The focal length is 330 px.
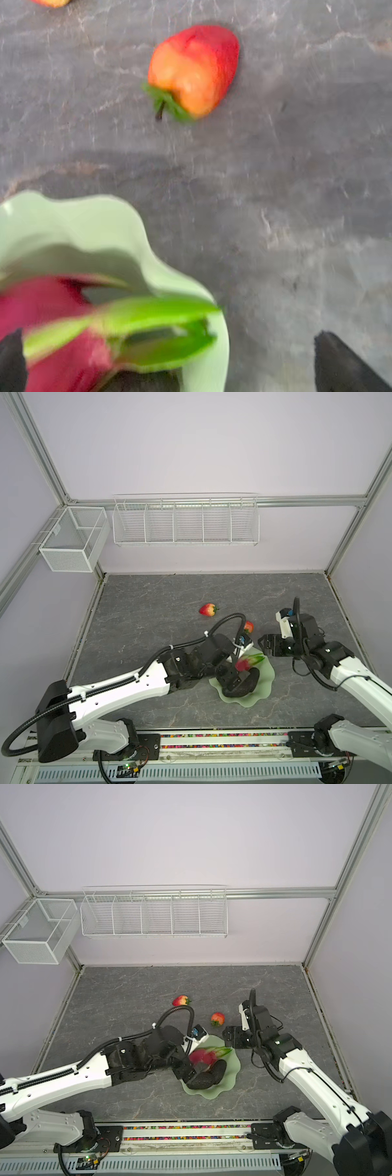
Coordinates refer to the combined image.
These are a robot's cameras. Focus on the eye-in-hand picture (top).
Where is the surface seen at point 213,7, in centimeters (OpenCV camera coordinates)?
(1.4, -14.4, 26.1)

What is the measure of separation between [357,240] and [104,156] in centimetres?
19.2

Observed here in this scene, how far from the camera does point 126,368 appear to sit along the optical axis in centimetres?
19.9

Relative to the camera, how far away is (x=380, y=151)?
0.727 ft

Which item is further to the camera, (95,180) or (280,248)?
(95,180)

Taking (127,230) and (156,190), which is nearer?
(127,230)

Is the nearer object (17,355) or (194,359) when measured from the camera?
(17,355)

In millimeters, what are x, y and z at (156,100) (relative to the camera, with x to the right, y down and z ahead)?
(-29, -64, 229)

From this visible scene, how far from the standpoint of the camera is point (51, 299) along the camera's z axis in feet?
0.65

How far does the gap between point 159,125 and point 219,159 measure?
0.184 feet

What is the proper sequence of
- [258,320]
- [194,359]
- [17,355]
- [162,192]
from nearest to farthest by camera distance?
[17,355] < [194,359] < [258,320] < [162,192]

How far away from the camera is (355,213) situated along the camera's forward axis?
0.22m

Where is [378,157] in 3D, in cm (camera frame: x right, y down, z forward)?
(11.5, -2.4, 22.2)

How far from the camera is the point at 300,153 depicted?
23.3cm

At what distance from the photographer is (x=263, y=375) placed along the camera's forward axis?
0.23 metres

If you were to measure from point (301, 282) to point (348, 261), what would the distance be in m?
0.03

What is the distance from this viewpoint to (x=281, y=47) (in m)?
0.24

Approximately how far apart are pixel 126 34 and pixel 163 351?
23.6cm

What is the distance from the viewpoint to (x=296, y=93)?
0.24 metres

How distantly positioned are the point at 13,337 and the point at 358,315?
0.639 feet

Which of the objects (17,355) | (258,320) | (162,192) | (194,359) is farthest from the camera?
(162,192)

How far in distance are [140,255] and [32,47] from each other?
0.779 feet

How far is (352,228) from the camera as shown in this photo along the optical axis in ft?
0.73
